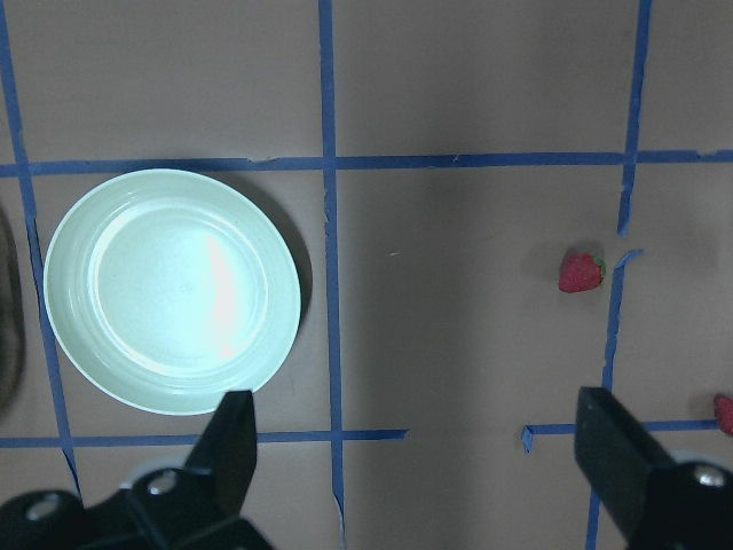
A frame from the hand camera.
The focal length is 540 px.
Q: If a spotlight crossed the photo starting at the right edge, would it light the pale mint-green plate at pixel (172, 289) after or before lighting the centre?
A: After.
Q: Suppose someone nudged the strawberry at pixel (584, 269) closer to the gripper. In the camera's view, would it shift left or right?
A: Left.
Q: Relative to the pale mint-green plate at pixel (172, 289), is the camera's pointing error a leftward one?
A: No.
